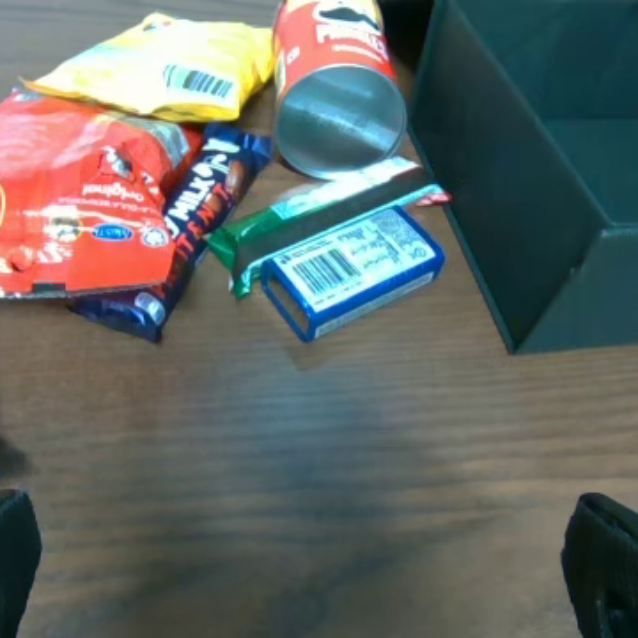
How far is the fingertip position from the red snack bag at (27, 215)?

17.2 cm

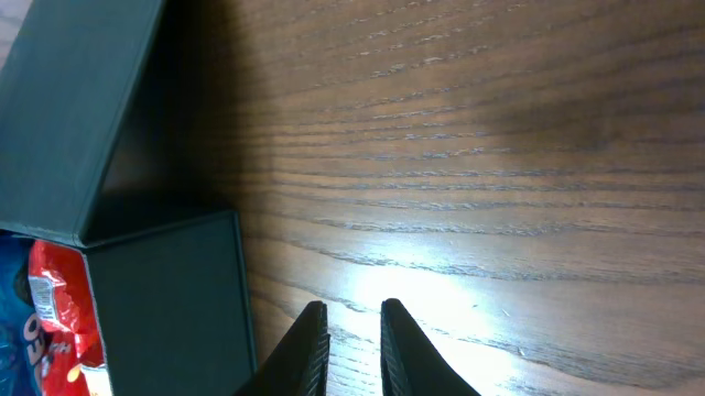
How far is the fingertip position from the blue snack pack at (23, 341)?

24.9 cm

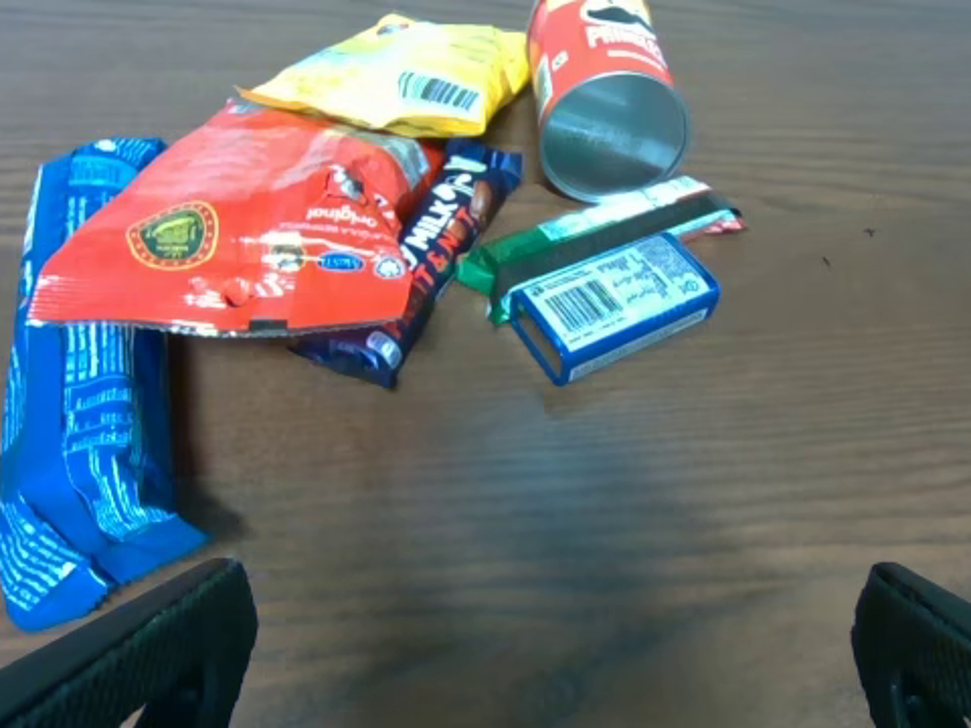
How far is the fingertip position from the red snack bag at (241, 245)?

17.2 cm

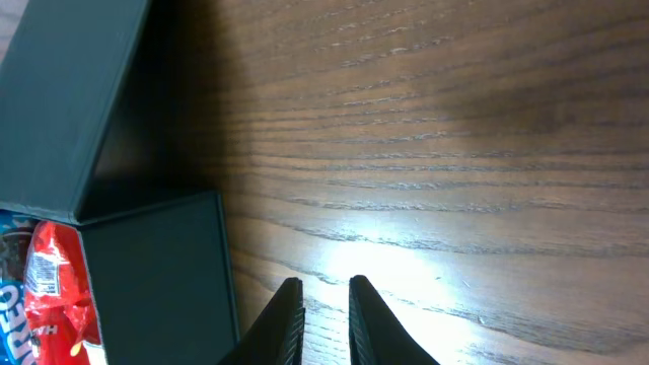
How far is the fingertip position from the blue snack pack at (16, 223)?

25.8 cm

